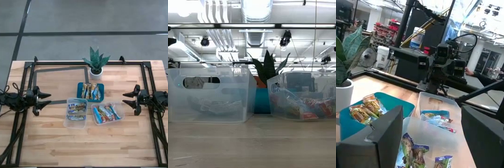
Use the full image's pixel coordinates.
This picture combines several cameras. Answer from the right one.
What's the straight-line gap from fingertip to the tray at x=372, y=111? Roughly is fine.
0.31 metres.
